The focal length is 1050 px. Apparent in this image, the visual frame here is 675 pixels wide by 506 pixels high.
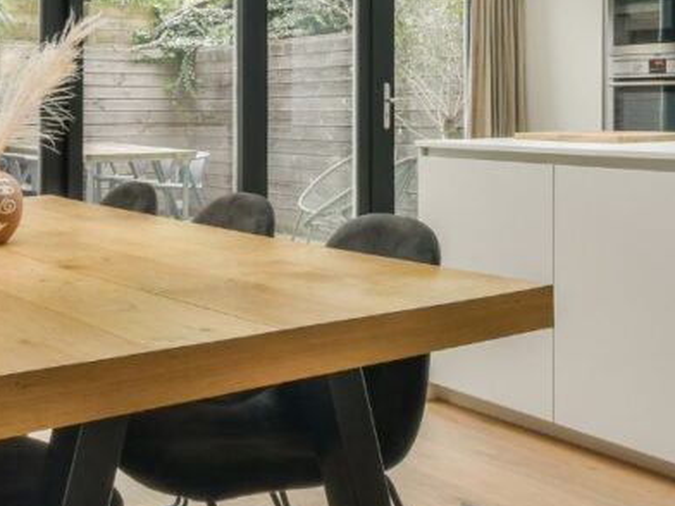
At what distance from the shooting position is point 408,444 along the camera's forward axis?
1.79 meters

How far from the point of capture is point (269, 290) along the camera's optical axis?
1.47 m

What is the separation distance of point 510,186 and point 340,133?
7.13 ft

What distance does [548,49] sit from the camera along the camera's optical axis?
545cm

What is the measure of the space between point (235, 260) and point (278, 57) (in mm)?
3255

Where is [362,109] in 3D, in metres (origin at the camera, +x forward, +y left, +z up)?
(5.16, -0.12, 0.72)

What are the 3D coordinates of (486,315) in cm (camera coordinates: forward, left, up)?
(138, -19, -8)

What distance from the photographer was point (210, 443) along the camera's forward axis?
1770 mm

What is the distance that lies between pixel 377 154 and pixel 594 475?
8.62ft

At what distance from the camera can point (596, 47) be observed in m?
5.22

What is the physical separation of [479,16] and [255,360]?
4.43 m

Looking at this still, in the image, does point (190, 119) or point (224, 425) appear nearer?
point (224, 425)

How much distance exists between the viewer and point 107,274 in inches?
64.2

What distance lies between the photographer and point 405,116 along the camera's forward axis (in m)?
5.34

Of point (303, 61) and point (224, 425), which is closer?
point (224, 425)

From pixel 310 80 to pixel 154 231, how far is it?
2.99 meters

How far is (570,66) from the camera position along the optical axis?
5.36 meters

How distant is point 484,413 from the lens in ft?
11.2

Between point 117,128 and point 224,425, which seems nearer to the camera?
point 224,425

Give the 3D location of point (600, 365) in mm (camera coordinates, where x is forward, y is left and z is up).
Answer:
(2936, -713, -296)

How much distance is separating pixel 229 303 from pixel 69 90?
2.95 meters
